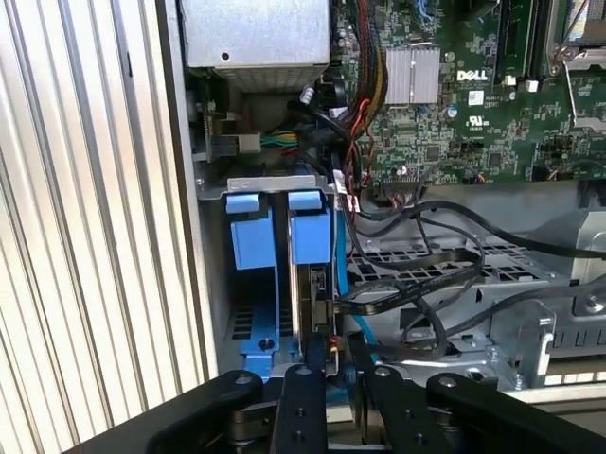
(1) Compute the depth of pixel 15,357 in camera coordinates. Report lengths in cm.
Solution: 35.8
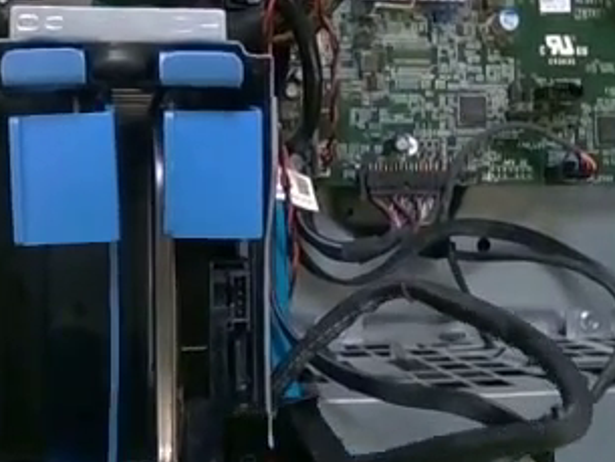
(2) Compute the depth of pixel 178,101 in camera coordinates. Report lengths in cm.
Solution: 16.0
